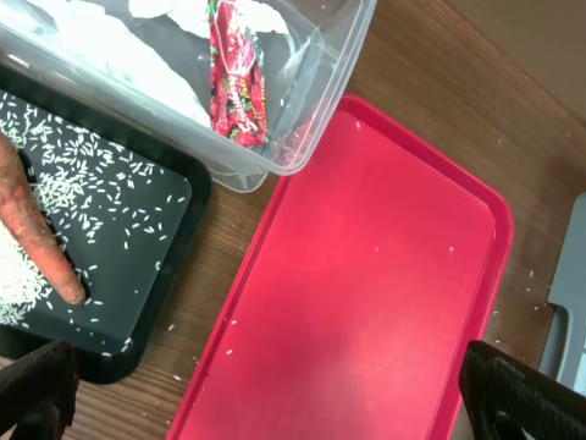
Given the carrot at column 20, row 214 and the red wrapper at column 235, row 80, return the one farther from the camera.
red wrapper

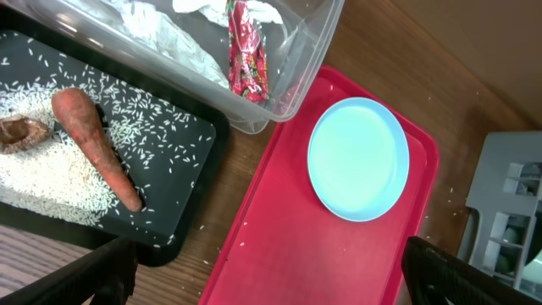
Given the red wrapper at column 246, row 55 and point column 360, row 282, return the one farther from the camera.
point column 360, row 282

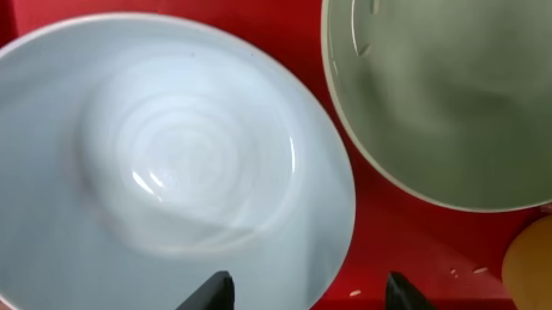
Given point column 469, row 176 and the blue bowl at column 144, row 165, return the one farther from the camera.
blue bowl at column 144, row 165

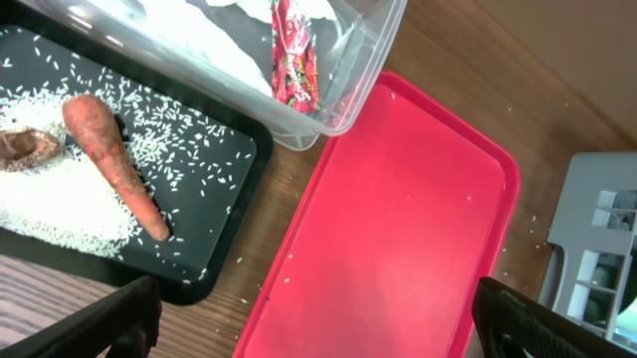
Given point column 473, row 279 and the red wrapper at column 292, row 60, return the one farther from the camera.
point column 473, row 279

